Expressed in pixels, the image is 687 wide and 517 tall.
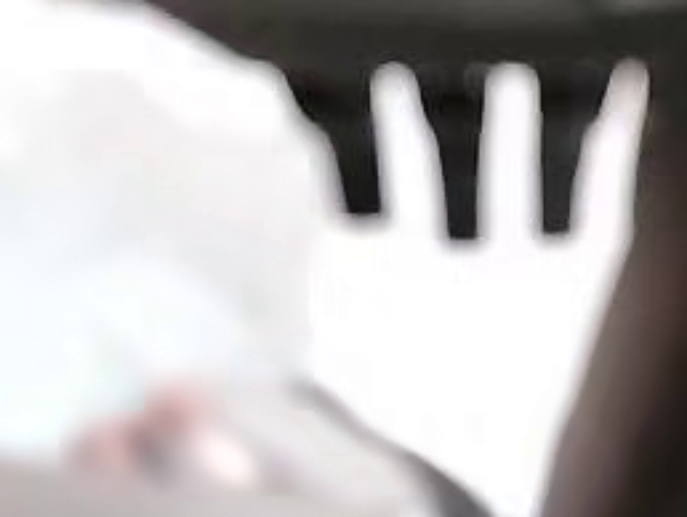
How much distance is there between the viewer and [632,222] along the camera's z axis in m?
0.070

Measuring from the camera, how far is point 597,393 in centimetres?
7.7

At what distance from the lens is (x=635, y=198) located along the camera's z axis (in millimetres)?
71

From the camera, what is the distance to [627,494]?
0.231 ft

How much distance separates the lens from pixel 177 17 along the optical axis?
0.065 meters

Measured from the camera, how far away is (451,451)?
0.519 metres

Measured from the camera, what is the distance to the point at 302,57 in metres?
0.073
